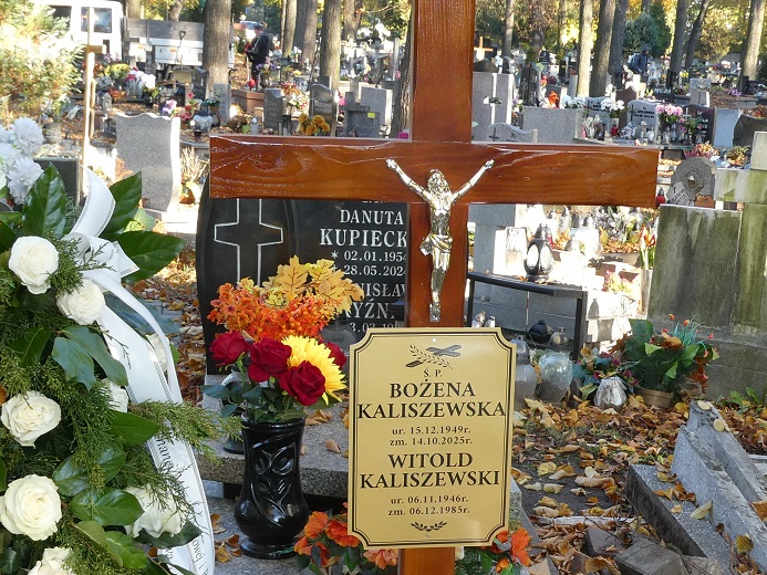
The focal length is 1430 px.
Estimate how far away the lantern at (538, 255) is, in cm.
690.0
